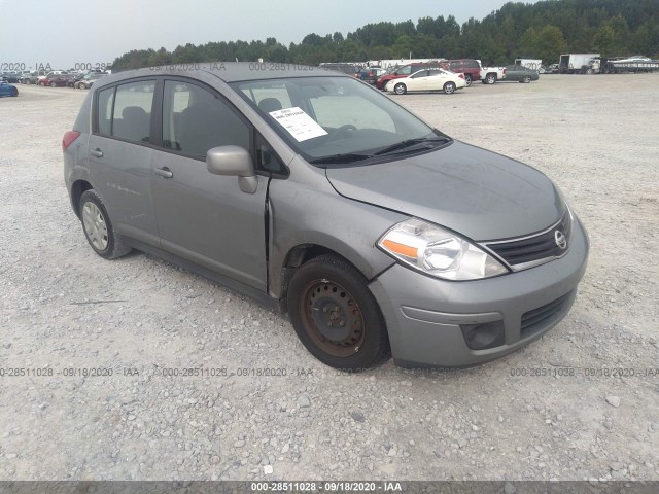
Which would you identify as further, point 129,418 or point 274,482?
point 129,418

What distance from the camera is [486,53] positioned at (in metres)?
76.2

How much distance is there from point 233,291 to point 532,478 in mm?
2168

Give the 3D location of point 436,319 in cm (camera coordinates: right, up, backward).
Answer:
(52, -35, -247)

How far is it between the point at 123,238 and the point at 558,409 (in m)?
3.63

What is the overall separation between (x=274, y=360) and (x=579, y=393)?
175 centimetres

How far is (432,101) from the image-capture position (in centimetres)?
2291

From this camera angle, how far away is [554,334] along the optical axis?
331 centimetres

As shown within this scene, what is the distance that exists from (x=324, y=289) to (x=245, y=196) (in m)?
0.77

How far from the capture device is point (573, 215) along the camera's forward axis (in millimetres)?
3293

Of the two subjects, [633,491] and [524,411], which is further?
[524,411]

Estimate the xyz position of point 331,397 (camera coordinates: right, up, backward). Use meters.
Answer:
(0.01, -0.83, -2.81)

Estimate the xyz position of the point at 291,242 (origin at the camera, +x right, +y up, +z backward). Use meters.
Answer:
(-0.22, 0.03, -2.93)

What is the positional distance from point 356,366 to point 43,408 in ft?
5.69

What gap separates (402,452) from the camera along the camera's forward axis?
2.43 metres

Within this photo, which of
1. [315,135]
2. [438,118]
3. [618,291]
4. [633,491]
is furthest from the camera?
[438,118]

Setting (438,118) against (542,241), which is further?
(438,118)

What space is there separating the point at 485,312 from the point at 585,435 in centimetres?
78

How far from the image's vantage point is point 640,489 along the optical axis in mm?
2176

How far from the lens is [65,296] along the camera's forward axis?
4074mm

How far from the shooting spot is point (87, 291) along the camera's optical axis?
4.16 meters

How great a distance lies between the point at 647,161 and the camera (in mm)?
8008

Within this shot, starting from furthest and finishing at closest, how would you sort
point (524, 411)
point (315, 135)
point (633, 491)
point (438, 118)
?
point (438, 118) > point (315, 135) > point (524, 411) > point (633, 491)
